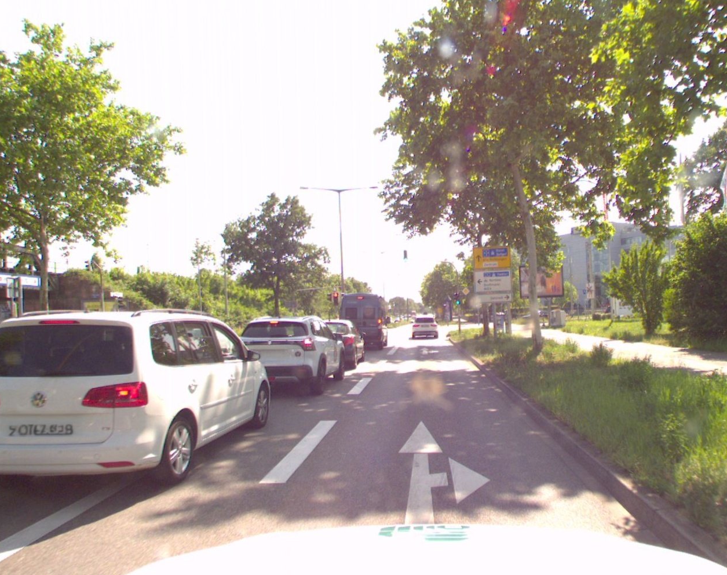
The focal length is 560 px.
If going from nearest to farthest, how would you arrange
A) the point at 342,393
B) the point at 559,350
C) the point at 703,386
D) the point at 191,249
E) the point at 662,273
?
1. the point at 703,386
2. the point at 342,393
3. the point at 559,350
4. the point at 662,273
5. the point at 191,249

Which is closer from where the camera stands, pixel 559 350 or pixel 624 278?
pixel 559 350

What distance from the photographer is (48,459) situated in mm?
4746

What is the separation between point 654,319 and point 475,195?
11.2 m

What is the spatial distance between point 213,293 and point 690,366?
223 ft

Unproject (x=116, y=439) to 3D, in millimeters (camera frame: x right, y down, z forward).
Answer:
(-2011, 1243, 4814)

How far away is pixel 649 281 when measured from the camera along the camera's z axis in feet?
93.0

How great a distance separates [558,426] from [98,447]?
4886 mm

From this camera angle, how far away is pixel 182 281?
69.9 metres

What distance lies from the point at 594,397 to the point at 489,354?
10.7 metres

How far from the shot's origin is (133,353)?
16.4 feet

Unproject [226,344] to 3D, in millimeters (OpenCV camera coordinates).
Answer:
(-1864, 801, 8065)

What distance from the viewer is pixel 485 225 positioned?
33713 mm

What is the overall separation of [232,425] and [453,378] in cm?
779

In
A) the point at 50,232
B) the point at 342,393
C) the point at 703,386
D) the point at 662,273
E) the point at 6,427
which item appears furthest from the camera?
the point at 662,273

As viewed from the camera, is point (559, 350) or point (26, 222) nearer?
point (559, 350)

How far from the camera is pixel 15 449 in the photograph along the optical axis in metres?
4.79

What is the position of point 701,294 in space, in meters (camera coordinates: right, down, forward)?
(11.92, 0.22, 18.63)

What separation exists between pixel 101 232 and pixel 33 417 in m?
22.4

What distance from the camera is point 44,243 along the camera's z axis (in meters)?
22.8

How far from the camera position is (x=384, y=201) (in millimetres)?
32634

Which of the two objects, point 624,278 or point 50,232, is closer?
point 50,232

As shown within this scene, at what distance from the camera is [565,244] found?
27597 millimetres
